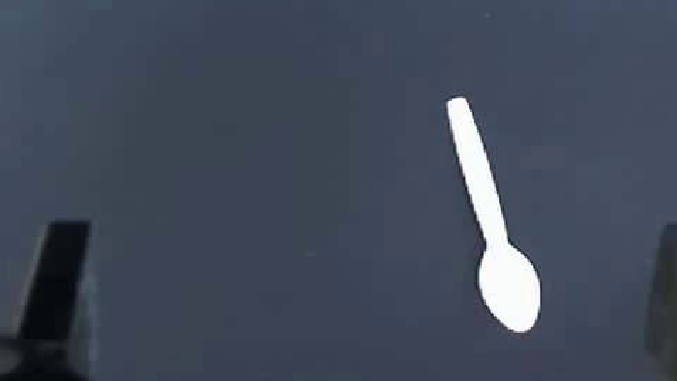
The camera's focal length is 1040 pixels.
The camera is 56 cm above the table.
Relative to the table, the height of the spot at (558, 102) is 0 cm.
